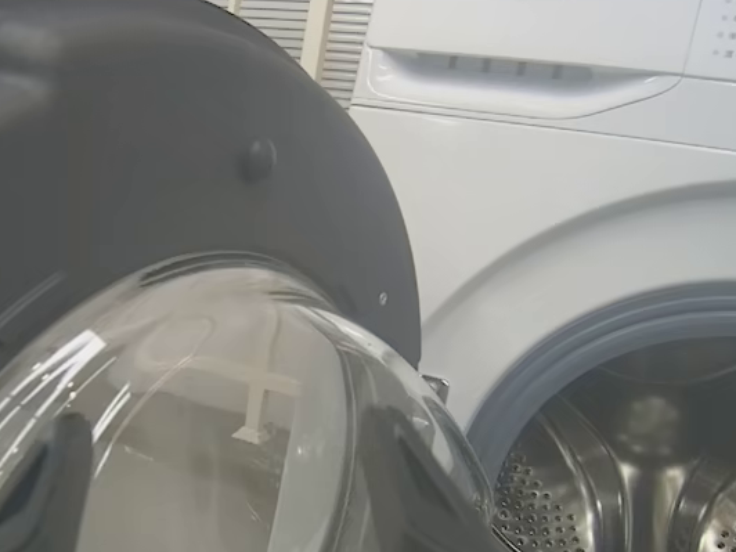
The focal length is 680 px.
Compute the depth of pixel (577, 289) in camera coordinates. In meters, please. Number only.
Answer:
0.458
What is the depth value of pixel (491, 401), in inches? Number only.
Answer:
18.7
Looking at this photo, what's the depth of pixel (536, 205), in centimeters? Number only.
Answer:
45.7
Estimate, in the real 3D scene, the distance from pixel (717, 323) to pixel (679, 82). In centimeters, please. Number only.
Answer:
14.4
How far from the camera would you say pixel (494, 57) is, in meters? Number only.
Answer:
0.463
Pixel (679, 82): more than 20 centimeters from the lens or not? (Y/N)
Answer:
Y
